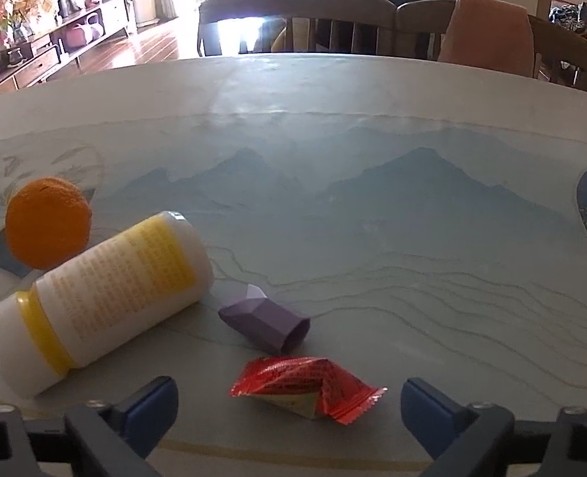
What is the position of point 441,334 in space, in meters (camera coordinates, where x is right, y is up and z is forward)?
(0.069, -0.043, 0.185)

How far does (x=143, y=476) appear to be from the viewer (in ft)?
0.198

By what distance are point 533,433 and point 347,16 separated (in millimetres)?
912

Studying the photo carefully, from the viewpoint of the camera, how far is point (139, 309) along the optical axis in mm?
169

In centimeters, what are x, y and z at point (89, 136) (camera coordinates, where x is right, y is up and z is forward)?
(-19.4, 10.2, 36.7)

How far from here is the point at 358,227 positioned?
24.3 centimetres

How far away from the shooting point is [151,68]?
0.503 metres

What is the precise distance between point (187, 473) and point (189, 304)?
7.8 cm

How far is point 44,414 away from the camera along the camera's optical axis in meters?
0.158

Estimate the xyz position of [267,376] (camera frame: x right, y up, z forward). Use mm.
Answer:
(-9, -49, 146)

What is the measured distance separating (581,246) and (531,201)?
0.049 meters

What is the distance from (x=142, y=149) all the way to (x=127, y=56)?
3683 millimetres

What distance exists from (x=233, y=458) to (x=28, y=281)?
0.172 meters

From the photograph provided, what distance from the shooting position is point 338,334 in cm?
18.9

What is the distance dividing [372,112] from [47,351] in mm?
312

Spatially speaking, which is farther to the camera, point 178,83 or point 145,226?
point 178,83

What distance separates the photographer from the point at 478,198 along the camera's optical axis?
263mm

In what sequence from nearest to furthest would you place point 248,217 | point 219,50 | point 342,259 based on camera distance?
point 342,259
point 248,217
point 219,50

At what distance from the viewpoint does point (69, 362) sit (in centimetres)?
15.6

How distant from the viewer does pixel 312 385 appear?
13.8cm

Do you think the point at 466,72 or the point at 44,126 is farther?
the point at 466,72

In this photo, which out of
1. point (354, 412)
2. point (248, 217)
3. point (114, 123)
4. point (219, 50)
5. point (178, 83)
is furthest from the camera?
point (219, 50)

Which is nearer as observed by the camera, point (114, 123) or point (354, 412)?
point (354, 412)
